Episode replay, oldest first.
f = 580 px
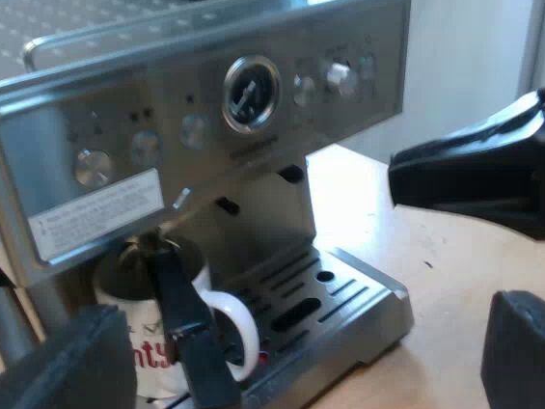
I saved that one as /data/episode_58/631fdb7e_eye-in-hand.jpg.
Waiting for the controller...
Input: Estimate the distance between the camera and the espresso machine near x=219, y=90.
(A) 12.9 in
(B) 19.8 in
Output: A
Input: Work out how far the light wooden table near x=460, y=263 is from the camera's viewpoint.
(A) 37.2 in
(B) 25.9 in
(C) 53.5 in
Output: B
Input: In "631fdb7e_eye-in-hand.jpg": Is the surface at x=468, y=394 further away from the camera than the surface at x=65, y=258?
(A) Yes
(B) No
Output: A
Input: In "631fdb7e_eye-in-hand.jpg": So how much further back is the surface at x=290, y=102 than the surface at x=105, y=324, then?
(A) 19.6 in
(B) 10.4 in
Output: B
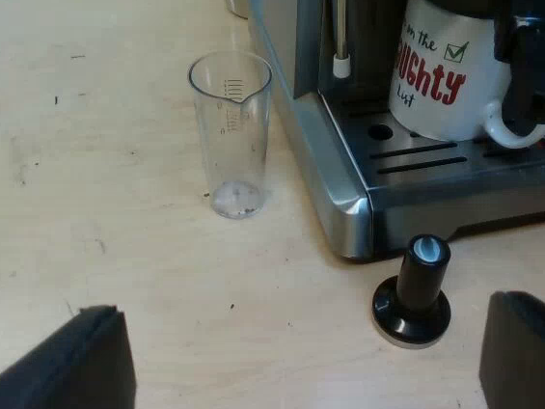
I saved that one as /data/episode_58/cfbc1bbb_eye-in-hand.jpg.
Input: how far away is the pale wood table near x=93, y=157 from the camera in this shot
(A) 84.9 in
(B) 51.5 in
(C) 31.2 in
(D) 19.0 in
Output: D
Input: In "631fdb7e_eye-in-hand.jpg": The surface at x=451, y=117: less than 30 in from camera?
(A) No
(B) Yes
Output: A
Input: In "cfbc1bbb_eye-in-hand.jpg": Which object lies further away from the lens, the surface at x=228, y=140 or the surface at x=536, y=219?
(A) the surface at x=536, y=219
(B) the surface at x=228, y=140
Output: A
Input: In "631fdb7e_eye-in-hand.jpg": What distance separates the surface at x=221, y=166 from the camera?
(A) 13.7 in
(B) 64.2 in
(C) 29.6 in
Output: A
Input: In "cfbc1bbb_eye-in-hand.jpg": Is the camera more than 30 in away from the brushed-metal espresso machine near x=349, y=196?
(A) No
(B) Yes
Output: A
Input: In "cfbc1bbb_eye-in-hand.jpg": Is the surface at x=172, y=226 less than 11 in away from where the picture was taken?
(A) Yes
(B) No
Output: B
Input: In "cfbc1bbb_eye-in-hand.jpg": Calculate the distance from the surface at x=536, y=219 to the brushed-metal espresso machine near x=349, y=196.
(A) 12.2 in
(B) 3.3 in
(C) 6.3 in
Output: C
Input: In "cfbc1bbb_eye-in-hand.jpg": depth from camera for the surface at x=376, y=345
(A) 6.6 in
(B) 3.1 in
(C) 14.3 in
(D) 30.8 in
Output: C
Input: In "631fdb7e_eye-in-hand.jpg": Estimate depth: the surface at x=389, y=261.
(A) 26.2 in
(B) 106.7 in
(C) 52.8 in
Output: A
